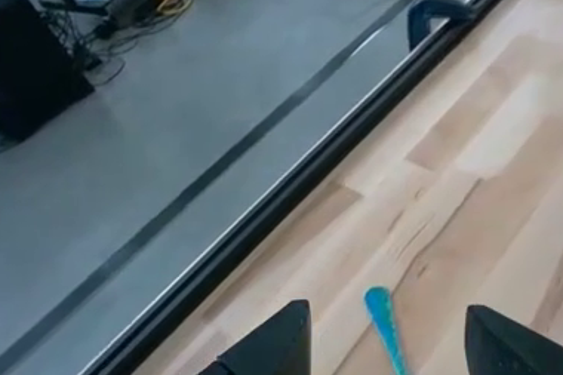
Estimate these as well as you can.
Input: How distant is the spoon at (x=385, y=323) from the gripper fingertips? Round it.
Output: about 25 cm
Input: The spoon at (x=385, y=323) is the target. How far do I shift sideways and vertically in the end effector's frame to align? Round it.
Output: right by 2 cm; down by 12 cm
